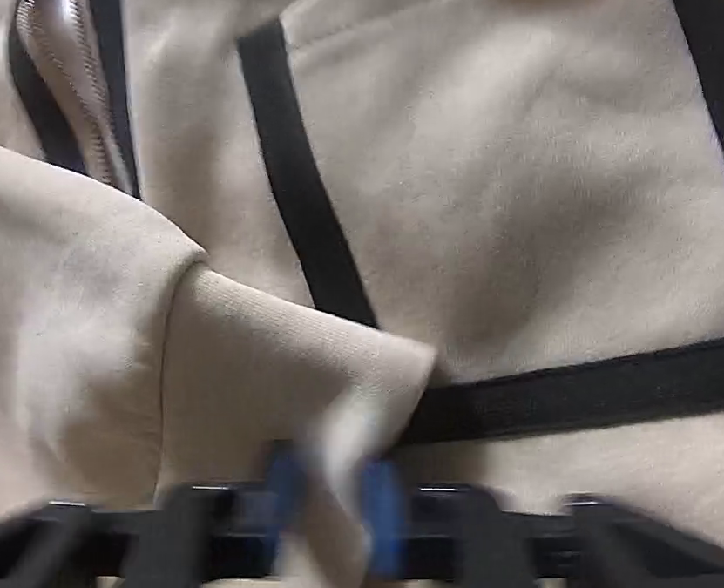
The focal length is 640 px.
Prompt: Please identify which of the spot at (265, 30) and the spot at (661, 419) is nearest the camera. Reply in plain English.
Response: Out of the spot at (265, 30) and the spot at (661, 419), closest to the camera is the spot at (661, 419).

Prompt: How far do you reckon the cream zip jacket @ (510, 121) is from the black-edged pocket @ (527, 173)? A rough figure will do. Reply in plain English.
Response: As the crow flies, the cream zip jacket @ (510, 121) to the black-edged pocket @ (527, 173) is 13 millimetres.

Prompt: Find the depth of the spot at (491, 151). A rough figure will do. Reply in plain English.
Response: The spot at (491, 151) sits 145 millimetres from the camera.

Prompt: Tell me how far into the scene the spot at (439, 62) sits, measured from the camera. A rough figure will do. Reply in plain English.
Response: The distance from the camera to the spot at (439, 62) is 146 millimetres.

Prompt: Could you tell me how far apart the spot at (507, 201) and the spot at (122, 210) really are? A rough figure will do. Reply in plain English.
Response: Straight-line distance, the spot at (507, 201) to the spot at (122, 210): 92 millimetres.

